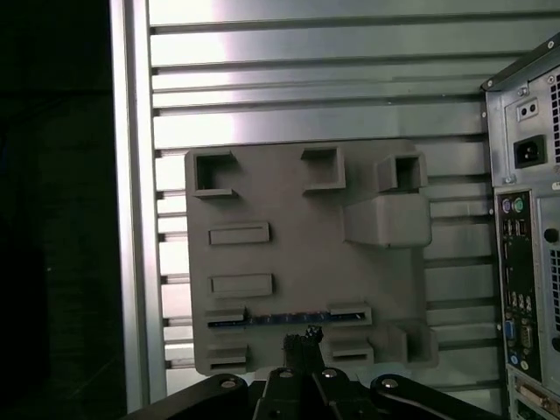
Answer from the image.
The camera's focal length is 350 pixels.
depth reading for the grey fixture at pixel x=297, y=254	32.0cm
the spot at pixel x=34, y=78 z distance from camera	110.8cm
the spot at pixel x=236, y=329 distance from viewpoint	29.1cm
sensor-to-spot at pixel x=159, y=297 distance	32.3cm
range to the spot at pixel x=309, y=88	33.2cm
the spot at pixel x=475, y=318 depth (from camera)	32.9cm
